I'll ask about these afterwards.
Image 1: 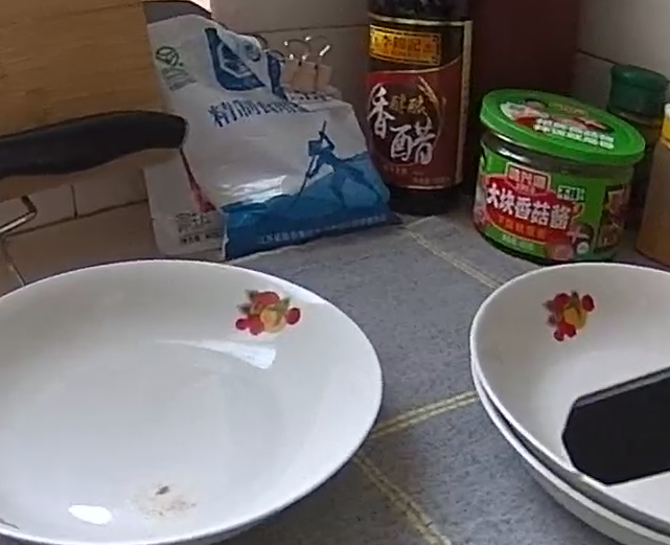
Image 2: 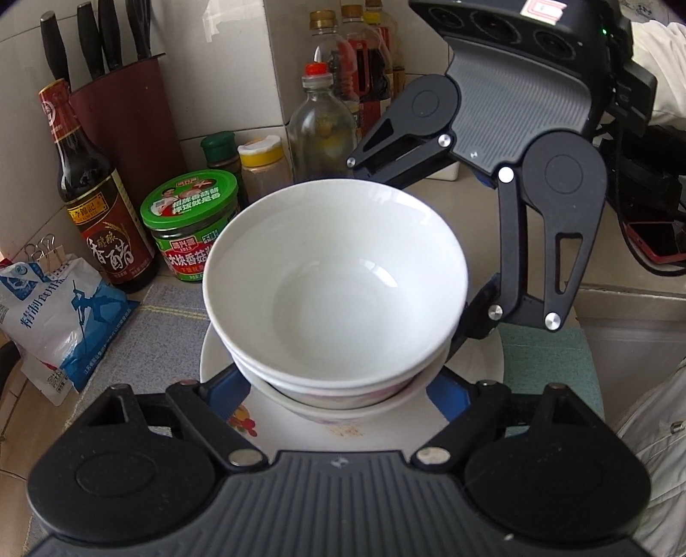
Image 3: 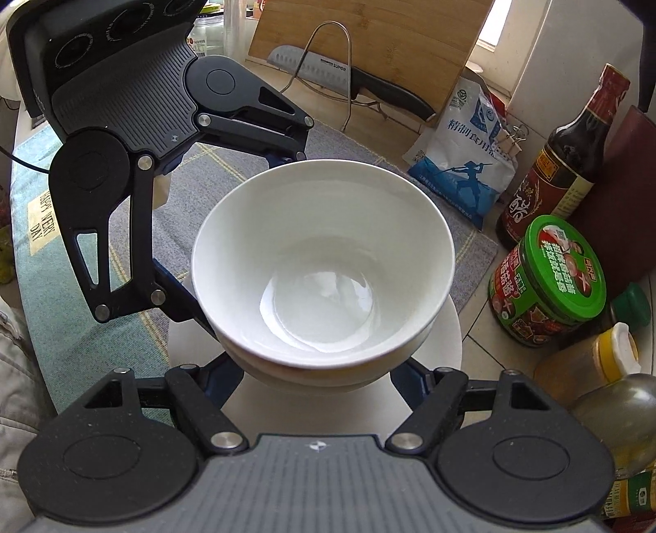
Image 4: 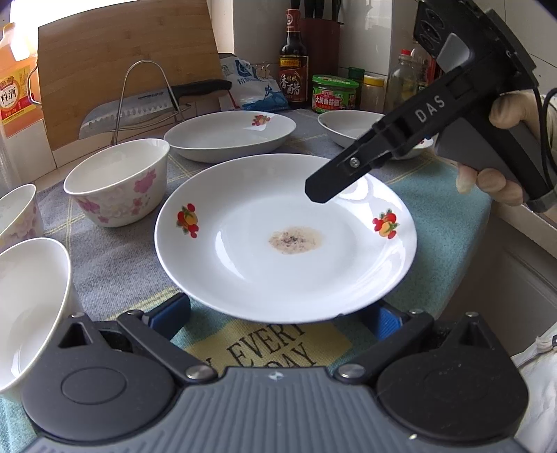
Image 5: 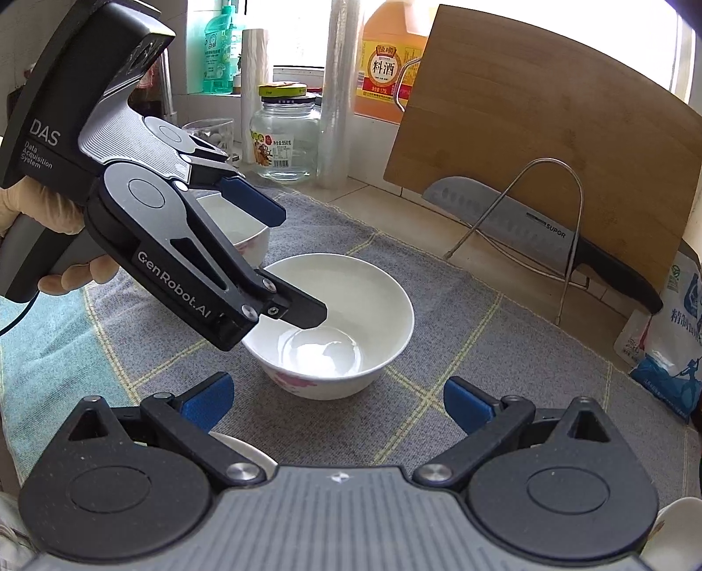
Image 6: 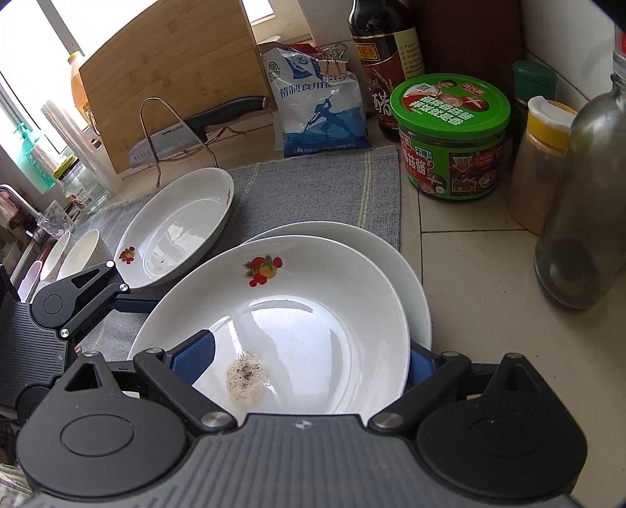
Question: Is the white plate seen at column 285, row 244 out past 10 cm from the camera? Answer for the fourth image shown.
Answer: yes

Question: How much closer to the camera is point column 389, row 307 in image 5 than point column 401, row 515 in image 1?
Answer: 4.2 cm

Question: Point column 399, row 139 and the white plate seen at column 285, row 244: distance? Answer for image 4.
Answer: 11.4 cm

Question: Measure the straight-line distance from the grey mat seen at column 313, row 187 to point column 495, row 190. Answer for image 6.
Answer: 18.5 cm

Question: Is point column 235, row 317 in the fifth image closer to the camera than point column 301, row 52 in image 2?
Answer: yes

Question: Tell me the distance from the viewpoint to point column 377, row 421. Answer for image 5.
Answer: 20.7 cm

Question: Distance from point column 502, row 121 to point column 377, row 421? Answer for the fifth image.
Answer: 32.0 cm

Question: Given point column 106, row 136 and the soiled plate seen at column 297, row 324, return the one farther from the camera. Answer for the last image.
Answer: point column 106, row 136

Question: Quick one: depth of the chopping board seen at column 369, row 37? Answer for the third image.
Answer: 31.5 cm

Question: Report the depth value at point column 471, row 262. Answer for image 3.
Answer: 28.4 cm

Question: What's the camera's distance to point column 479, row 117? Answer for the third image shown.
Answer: 29.3 cm

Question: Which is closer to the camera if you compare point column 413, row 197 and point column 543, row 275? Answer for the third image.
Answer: point column 413, row 197

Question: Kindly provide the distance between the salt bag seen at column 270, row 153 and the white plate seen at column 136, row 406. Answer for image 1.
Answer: 19.4 cm

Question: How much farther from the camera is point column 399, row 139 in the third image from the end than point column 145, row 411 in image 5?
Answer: 3.0 cm

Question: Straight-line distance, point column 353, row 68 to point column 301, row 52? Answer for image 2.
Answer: 8.7 cm

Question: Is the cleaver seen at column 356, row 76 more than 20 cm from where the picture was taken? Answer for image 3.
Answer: yes

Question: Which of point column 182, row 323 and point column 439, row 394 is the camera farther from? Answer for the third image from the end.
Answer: point column 182, row 323

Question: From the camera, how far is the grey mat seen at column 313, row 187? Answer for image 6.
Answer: 30.0 cm

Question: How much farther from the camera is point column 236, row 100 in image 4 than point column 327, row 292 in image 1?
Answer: 7.3 cm

